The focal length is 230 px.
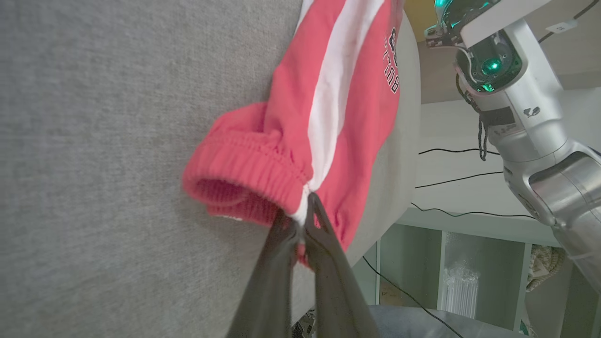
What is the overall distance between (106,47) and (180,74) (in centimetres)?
2.7

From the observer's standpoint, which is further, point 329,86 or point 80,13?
point 329,86

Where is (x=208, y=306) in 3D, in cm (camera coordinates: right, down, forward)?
(-5.2, 7.1, 12.7)

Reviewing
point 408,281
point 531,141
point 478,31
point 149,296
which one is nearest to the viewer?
point 149,296

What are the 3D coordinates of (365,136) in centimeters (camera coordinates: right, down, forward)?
(4.4, -2.9, 15.6)

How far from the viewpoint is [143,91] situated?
88 mm

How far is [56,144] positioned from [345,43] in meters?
0.164

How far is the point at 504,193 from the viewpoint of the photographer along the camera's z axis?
2.970ft

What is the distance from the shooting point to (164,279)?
0.340ft

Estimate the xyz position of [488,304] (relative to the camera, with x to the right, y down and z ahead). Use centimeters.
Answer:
(74.6, 49.9, 87.6)

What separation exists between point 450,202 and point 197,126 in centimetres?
117.4

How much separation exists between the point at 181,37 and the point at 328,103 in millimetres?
85

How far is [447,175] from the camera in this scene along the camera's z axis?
1.021m

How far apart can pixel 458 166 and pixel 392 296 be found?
692mm

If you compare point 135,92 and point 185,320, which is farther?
point 185,320

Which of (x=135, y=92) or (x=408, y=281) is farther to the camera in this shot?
(x=408, y=281)

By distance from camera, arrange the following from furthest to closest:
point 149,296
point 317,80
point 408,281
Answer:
point 408,281 > point 317,80 > point 149,296

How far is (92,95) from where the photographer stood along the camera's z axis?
0.248ft

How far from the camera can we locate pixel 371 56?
0.163 meters

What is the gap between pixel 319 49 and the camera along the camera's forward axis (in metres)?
0.144

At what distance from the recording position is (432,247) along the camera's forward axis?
3.217 feet

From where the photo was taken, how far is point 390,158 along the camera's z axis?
1.214 feet

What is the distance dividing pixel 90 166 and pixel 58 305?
1.96 inches
